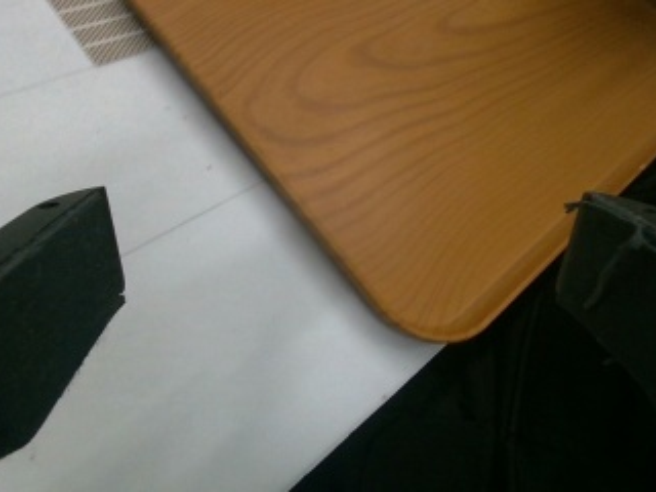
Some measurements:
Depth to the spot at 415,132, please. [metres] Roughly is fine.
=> That's 0.24 metres.
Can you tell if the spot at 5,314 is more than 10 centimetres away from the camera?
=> nope
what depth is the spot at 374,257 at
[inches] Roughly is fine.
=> Close to 8 inches.
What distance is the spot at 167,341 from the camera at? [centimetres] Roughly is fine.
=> Close to 16 centimetres.
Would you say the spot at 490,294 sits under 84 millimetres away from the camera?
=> nope
